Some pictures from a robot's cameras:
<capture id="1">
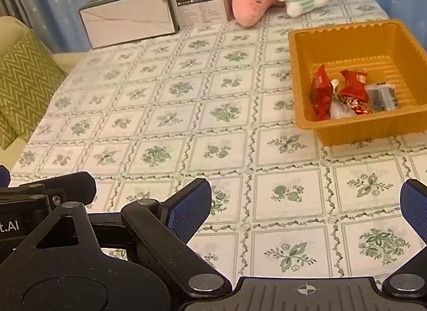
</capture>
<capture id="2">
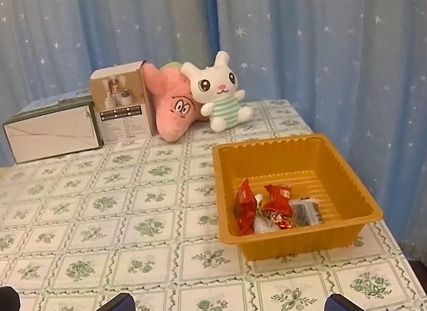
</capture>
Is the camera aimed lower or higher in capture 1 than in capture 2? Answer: lower
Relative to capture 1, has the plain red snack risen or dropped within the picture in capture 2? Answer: dropped
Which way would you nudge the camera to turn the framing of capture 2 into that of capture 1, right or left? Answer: left
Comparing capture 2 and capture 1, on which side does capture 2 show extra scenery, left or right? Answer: right
